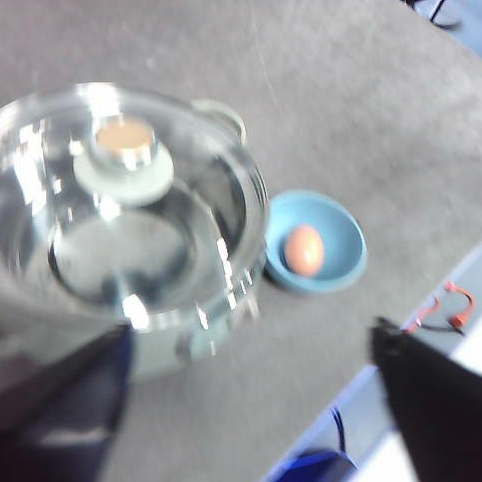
**With image x growing to the right, if the target is the lid near (103, 198) and the gripper is at the brown egg near (304, 246), is the error (target x minus gripper x) positive or negative?**
negative

**Looking at this photo, which side of the lid near (103, 198) holds the brown egg near (304, 246), right or left?**
right

**In a depth map from this camera where larger values mean farther, would the brown egg near (304, 246) have a larger value than the lid near (103, 198)?**
yes

**With only the camera's flash as light, would the brown egg near (304, 246) receive less flash light than the lid near (103, 198)?**
yes

